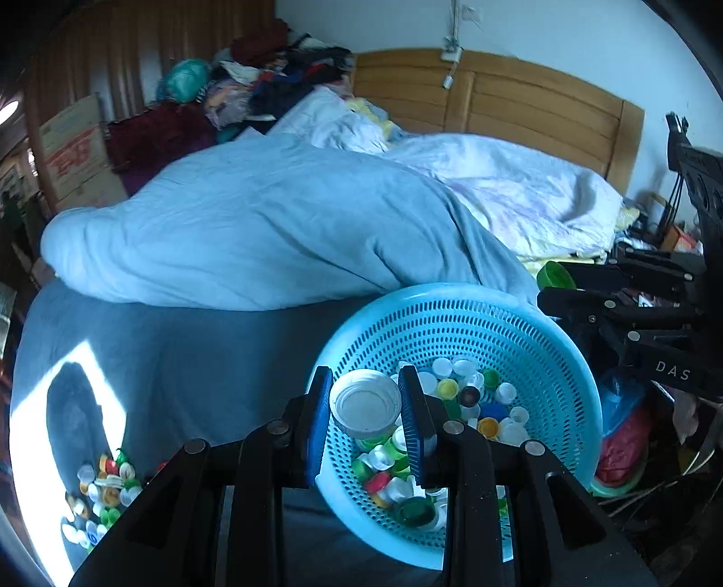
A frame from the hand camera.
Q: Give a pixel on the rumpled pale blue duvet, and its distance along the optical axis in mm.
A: (271, 235), 552 mm
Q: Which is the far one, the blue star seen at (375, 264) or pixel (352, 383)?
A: Not in this picture
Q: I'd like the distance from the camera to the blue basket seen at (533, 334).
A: 335 mm
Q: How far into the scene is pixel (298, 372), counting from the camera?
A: 413 mm
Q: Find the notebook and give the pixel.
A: No notebook in this image
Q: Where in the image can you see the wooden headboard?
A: (520, 104)
